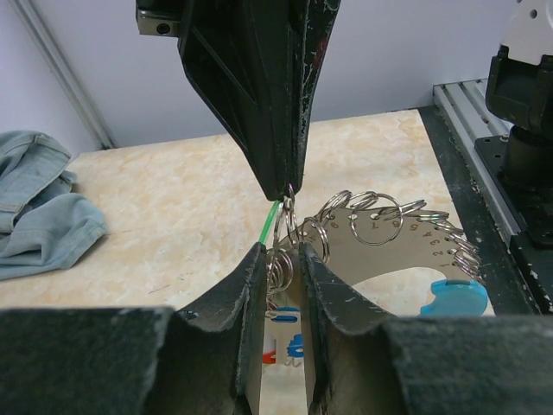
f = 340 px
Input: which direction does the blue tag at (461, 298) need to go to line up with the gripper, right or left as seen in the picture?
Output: left
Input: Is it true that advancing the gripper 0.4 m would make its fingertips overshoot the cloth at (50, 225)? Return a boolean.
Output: true
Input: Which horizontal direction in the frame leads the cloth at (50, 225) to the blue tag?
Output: right
